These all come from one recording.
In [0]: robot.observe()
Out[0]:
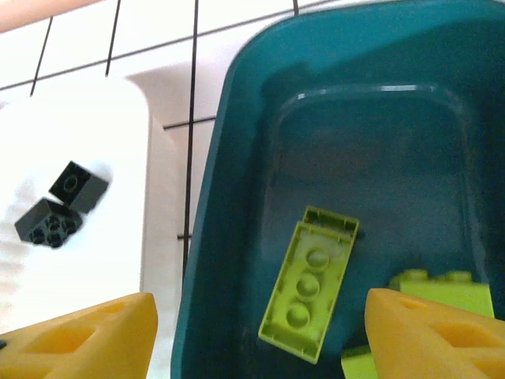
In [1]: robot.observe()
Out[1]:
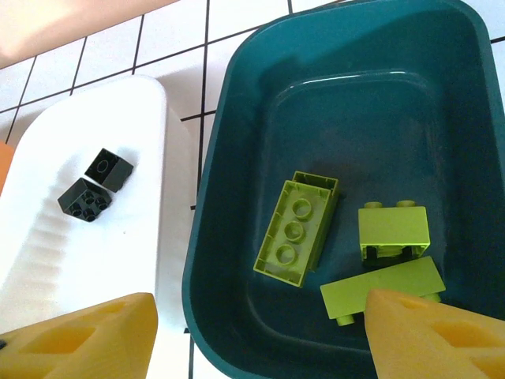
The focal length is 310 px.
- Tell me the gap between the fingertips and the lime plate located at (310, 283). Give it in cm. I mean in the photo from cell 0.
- 7.9 centimetres
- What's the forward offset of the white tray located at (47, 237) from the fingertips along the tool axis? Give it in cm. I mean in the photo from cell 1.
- 17.4 centimetres
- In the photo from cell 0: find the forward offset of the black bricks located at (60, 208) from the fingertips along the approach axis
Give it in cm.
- 14.6 centimetres
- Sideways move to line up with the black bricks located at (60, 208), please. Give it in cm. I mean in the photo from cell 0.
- Left by 15.5 centimetres
